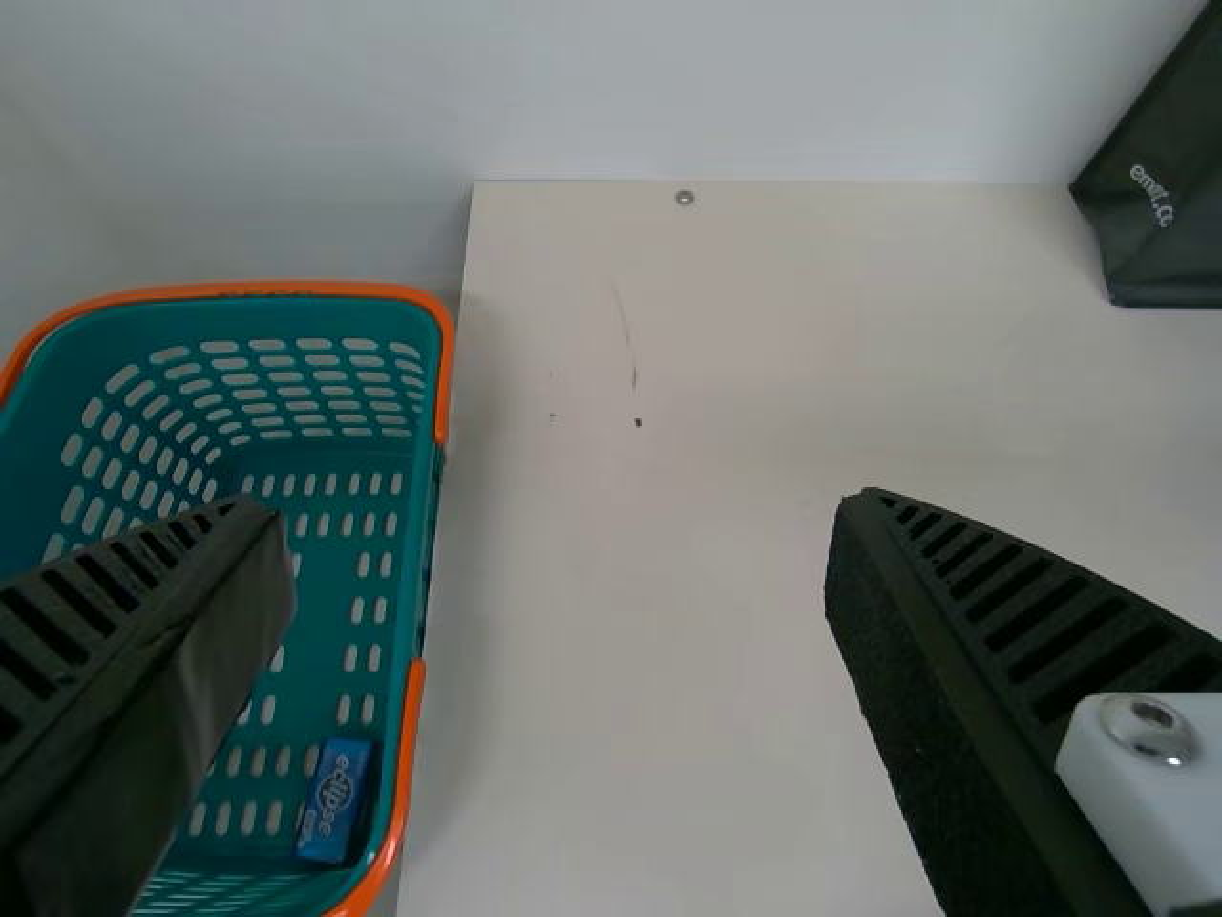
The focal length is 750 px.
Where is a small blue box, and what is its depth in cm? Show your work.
Location: (335, 801)
Edges: (307, 793), (359, 808)
Apparent size = sqrt((359 - 307)^2 + (808 - 793)^2) = 54 px
True size ≈ 3.8 cm
Depth = focal length * true size / apparent size = 750 * 3.8 / 54 = 52.8 cm
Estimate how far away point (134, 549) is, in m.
0.09
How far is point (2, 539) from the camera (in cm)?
42.0
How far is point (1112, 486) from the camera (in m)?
0.48
